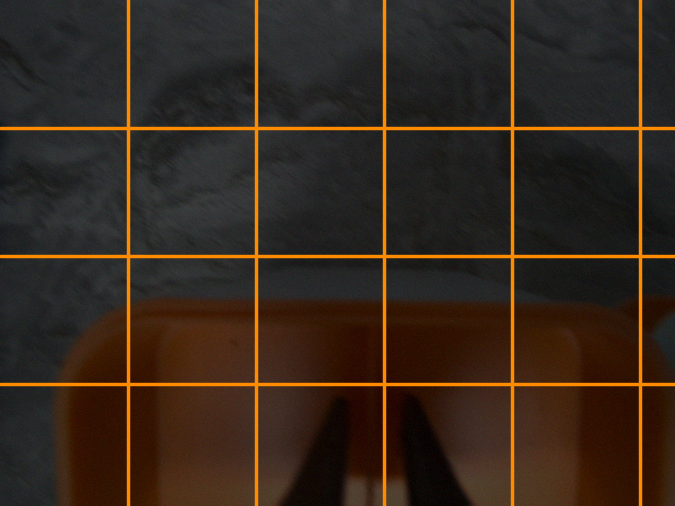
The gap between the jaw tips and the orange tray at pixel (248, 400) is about 2 inches.
